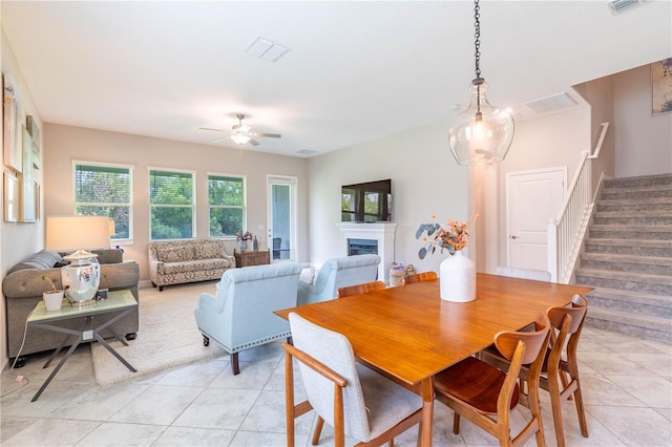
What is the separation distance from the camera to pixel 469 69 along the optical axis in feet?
11.0

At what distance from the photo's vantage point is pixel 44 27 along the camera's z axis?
2605mm

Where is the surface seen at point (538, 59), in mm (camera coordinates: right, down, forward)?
(1998, -1624, 3166)

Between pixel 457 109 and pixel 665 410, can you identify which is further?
pixel 457 109

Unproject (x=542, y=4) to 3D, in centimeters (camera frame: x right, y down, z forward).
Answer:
(153, -162, 237)

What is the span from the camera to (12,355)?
266cm

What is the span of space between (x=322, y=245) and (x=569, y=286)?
5.76 metres

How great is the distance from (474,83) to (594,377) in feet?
7.96

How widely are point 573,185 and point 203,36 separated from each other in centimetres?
459

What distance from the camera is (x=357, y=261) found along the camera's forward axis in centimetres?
317

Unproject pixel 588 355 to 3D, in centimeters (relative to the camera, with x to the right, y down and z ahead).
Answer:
(228, 119, 289)

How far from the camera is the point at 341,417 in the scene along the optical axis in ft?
4.01

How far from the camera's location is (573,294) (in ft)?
6.86

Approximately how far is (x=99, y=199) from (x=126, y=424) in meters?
4.89

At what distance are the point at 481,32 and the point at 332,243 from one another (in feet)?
17.5

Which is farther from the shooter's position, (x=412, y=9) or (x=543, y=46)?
(x=543, y=46)

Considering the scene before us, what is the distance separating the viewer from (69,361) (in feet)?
9.21

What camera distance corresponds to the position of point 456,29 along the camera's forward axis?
267 cm

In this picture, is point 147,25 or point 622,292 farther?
point 622,292

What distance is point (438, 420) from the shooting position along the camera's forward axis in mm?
2002

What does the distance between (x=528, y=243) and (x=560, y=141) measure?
1.65m

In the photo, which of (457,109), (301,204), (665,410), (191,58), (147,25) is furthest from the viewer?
(301,204)

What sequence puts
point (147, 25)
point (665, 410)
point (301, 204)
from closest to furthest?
1. point (665, 410)
2. point (147, 25)
3. point (301, 204)
